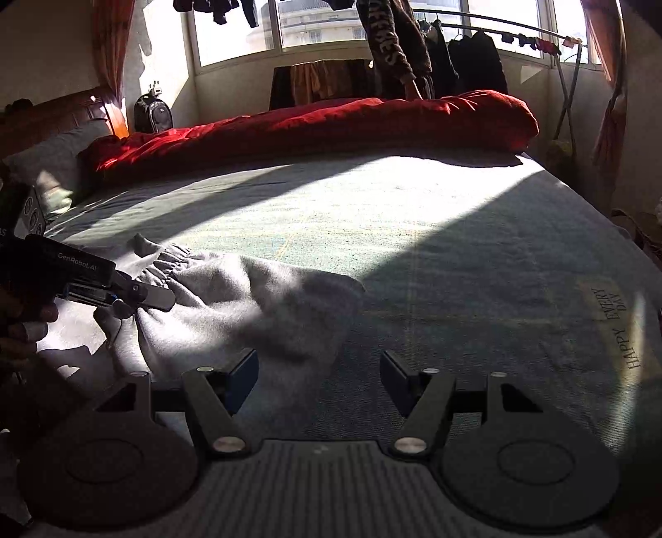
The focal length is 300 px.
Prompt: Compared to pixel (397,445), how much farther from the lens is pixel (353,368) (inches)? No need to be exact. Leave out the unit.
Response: 7

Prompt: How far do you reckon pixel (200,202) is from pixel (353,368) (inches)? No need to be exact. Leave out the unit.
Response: 21

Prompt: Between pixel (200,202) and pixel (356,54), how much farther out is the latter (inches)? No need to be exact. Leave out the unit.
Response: 50

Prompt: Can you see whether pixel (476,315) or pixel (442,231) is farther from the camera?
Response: pixel (442,231)

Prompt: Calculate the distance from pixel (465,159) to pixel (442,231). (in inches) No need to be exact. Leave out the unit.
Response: 17

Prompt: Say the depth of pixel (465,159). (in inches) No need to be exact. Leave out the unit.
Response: 27

